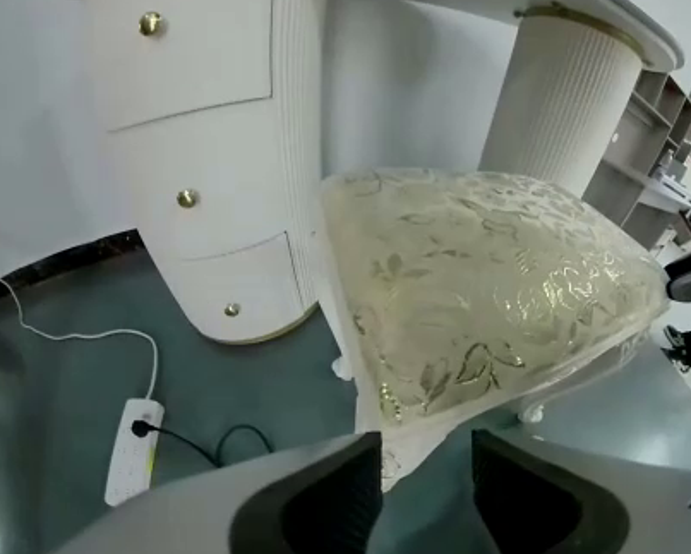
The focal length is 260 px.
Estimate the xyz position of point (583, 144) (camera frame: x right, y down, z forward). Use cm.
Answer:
(45.0, -29.1, 35.2)

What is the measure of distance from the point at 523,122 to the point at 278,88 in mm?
455

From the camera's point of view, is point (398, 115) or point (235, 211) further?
point (398, 115)

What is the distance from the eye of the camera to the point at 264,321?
0.559 m

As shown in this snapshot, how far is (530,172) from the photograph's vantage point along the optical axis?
444 millimetres

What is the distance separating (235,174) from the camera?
37.5cm

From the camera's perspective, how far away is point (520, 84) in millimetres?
391

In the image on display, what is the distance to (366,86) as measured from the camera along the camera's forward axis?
695 mm

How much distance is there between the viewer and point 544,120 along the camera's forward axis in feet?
1.225

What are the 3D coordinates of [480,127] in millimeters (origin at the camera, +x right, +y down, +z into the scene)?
(450, -560, 790)

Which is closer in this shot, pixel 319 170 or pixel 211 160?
pixel 211 160

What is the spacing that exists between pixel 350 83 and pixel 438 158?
39.1cm

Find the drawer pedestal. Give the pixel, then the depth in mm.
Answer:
[213,141], 337 mm

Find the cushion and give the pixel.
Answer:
(479, 287)

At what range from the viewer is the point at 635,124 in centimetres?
67.0

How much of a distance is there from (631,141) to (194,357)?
77.78 inches

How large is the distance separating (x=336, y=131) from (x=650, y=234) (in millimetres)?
1670

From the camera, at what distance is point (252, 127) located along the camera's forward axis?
0.349 meters
